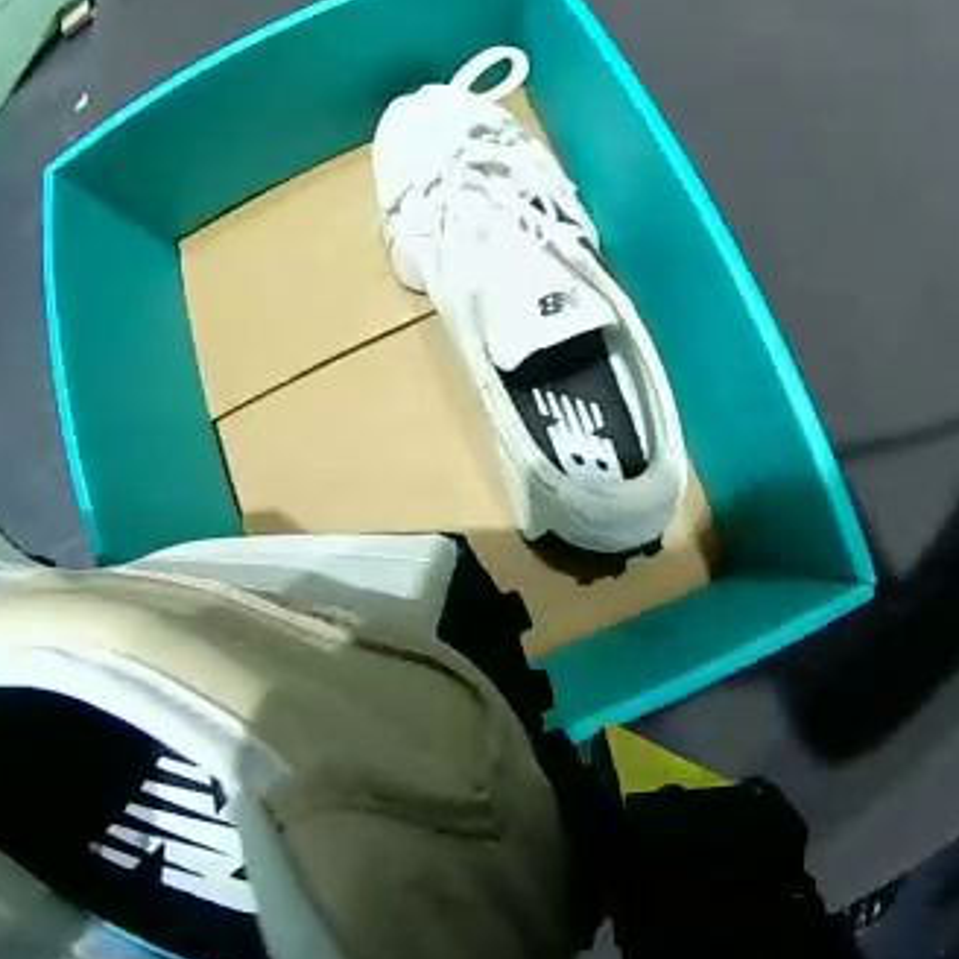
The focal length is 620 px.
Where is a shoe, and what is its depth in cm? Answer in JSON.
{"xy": [492, 235], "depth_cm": 26.2}
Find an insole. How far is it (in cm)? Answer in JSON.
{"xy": [571, 402], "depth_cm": 31.0}
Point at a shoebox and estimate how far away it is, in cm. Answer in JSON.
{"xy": [252, 381], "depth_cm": 34.6}
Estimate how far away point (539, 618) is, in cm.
35.1
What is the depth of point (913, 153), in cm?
37.5
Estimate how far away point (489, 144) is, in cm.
27.9
